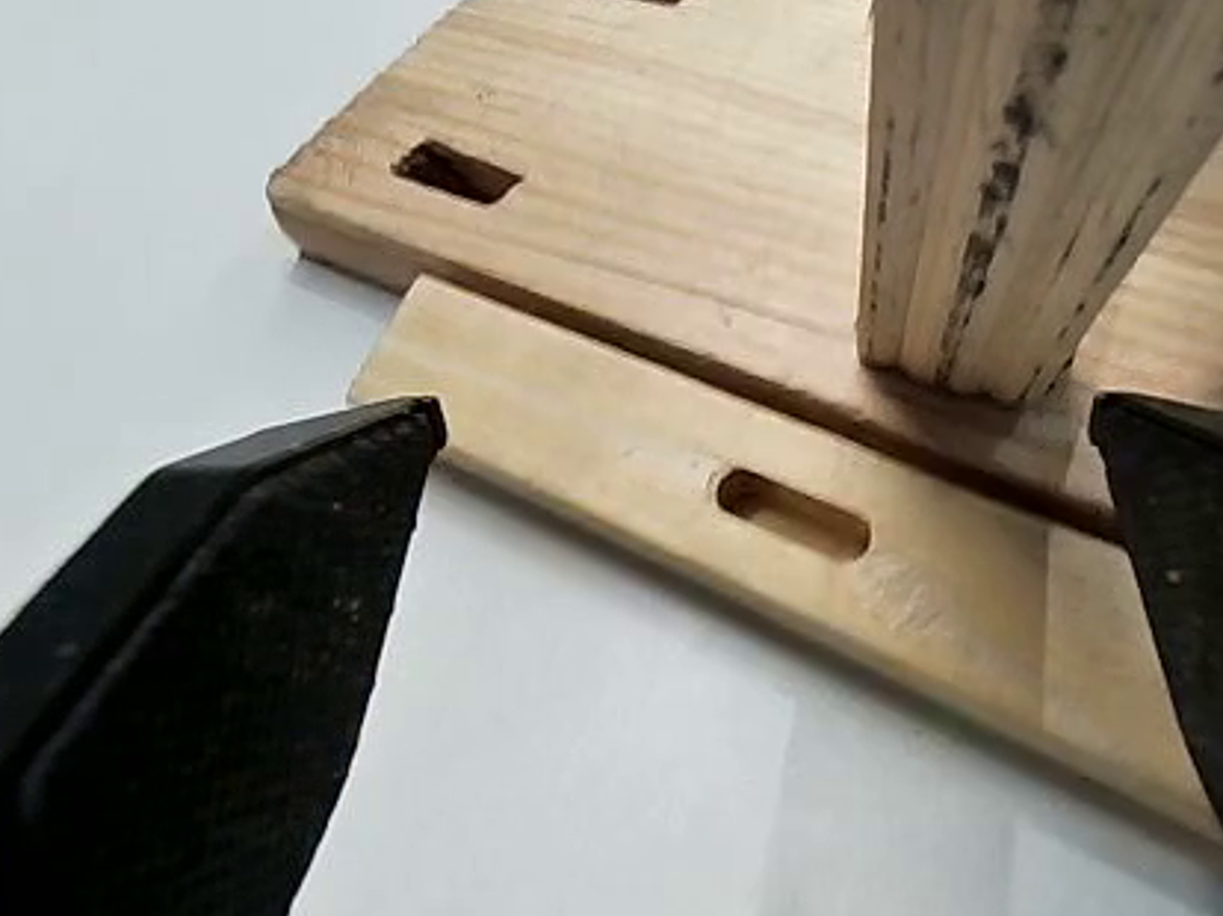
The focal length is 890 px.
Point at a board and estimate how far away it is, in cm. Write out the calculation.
Position in the image: (991, 613)
Endpoints: (777, 626), (862, 450)
Size in the image = √((862 - 777)² + (626 - 450)²) = 195 px
Real size ≈ 3.3 cm
Distance from the camera = focal length × real size / size in the image = 890 × 3.3 / 195 = 15.1 cm
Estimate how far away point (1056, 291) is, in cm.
12.3
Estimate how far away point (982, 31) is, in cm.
8.7
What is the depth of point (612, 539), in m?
0.160
